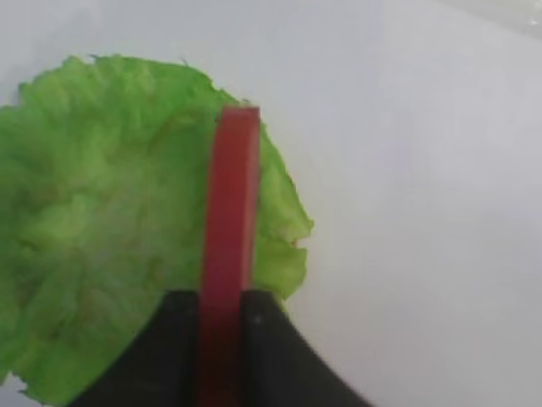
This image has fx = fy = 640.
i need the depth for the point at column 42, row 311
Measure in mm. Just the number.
201
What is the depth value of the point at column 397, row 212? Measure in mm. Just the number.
216
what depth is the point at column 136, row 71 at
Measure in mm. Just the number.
193
